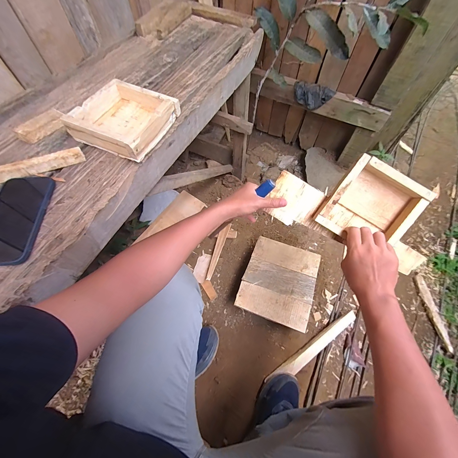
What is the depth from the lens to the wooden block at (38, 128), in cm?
42.4
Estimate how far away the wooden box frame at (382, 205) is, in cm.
44.2
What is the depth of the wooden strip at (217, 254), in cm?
95.7
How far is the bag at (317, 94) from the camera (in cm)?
98.7
